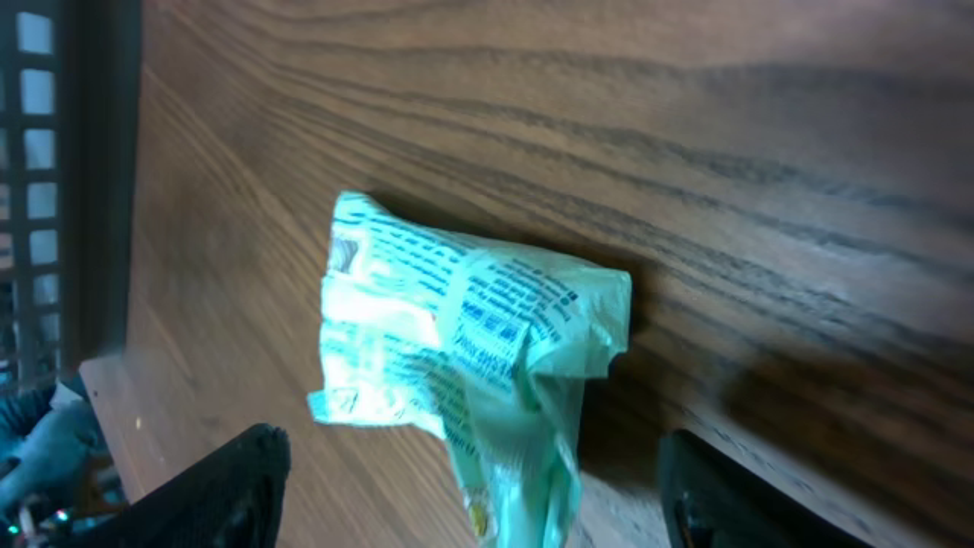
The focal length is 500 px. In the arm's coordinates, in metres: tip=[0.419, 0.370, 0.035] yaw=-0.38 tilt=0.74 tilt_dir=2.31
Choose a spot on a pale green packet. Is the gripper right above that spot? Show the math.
Pale green packet: at (475, 324)
Going straight down, the gripper lands at: (483, 452)
Gap right in the picture ≈ -0.004 m
Gap up in the picture ≈ 0.024 m
Picture right, in the arm's axes = (cos(yaw), sin(yaw)) = (cos(-0.38), sin(-0.38)) = (0.929, -0.371)
Picture up, in the arm's axes = (-sin(yaw), cos(yaw)) = (0.371, 0.929)
Move = gap right × picture right + gap up × picture up = -0.004 × (0.929, -0.371) + 0.024 × (0.371, 0.929) = (0.005, 0.024) m
New position = tip + move = (0.419, 0.370) + (0.005, 0.024) = (0.424, 0.394) m
Distance to move = √(0.005² + 0.024²) = 0.025 m
Lined up (within 0.02 m)? 0.025 ≥ 0.02, so no
